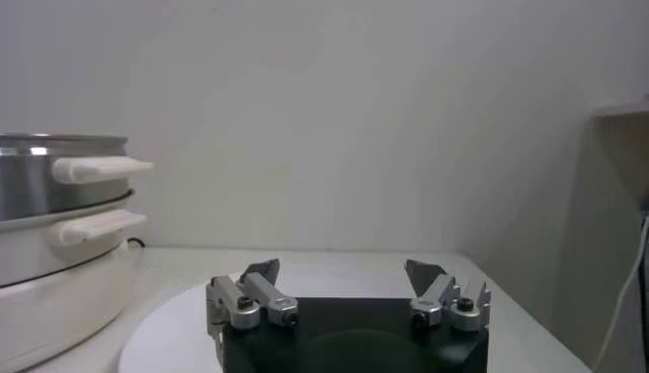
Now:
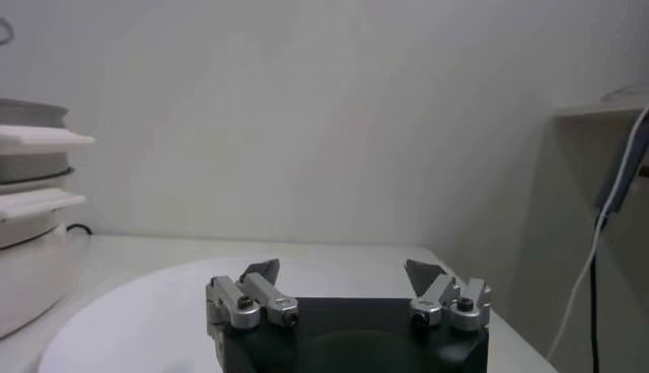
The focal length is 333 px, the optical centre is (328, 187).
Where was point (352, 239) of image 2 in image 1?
[386, 247]
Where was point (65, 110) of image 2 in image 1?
[125, 139]
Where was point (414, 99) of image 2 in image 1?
[444, 108]
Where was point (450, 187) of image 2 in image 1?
[484, 192]
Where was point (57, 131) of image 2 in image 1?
[121, 159]
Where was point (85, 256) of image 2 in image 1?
[141, 268]
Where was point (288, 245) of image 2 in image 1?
[327, 254]
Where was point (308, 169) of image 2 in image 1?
[342, 180]
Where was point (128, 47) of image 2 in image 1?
[172, 74]
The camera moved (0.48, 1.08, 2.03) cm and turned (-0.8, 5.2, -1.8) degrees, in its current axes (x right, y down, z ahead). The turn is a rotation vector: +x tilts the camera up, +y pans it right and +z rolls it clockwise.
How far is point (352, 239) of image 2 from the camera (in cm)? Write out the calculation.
Same point in image 1: (386, 247)
Lens distortion: small
Corrected for the turn = (386, 247) rotated by (0.8, -5.2, 1.8) degrees = (353, 243)
Parallax in y = 243 - 239 = 4 px, too small to triangulate
Estimated depth ≈ 63.4 cm
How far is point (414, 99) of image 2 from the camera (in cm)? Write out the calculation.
Same point in image 1: (444, 108)
Lens distortion: small
Corrected for the turn = (444, 108) rotated by (0.8, -5.2, 1.8) degrees = (414, 108)
Parallax in y = 108 - 99 = 9 px, too small to triangulate
Estimated depth ≈ 59.5 cm
